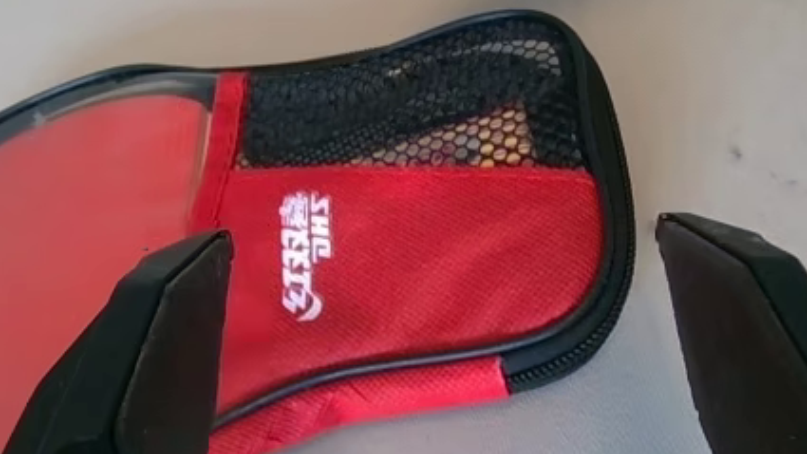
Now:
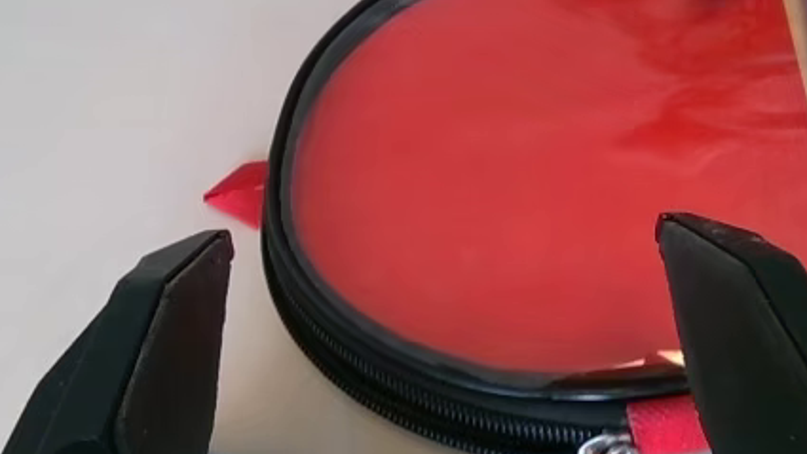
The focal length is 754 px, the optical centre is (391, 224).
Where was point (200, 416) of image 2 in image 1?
on the gripper
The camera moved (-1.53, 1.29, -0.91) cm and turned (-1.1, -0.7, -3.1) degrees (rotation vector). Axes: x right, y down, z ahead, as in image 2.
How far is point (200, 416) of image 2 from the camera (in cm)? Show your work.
Same point in image 1: it moves with the camera, so can't triangulate
Estimated depth ≈ 10.4 cm
